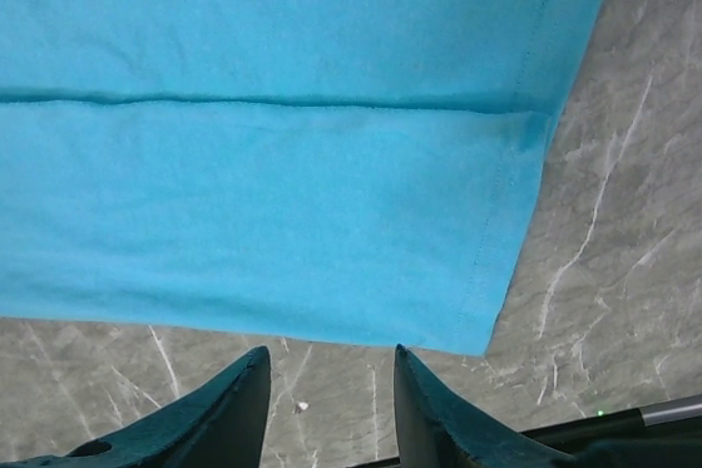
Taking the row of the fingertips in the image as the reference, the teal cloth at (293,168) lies above it.
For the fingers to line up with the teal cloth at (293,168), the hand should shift 1.8 centimetres left.
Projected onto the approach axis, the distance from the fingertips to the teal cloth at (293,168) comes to 9.6 centimetres.
